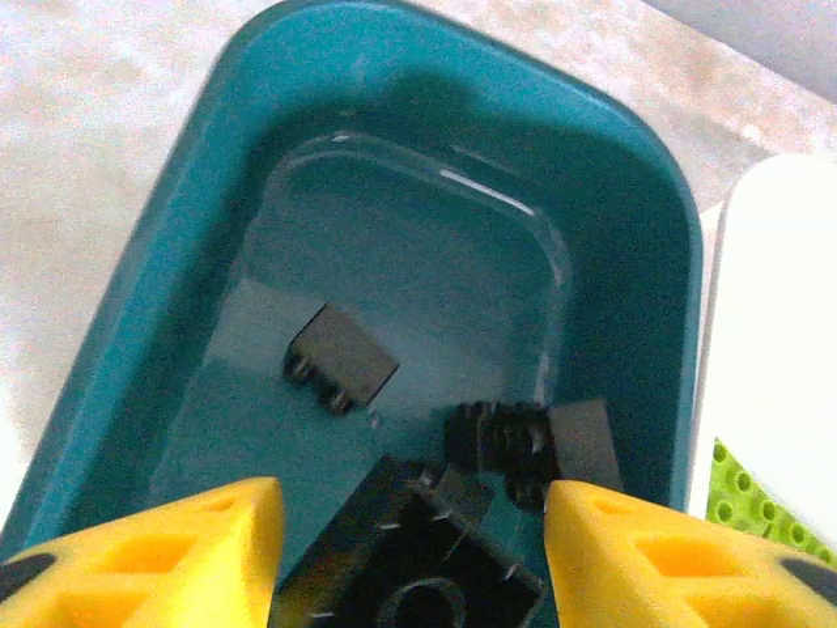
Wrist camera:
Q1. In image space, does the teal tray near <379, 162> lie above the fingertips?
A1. Yes.

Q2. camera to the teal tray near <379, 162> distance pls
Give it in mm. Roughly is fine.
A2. Somewhere near 214 millimeters.

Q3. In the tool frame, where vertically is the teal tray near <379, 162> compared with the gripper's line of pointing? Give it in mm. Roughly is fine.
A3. The teal tray near <379, 162> is 36 millimeters up.

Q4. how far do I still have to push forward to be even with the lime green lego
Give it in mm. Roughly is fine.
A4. The lime green lego is 85 millimeters ahead.

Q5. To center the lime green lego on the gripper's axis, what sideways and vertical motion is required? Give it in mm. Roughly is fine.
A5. 133 millimeters to the right and 87 millimeters down to line up with the lime green lego.

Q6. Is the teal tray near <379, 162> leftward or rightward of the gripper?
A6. The teal tray near <379, 162>? left.

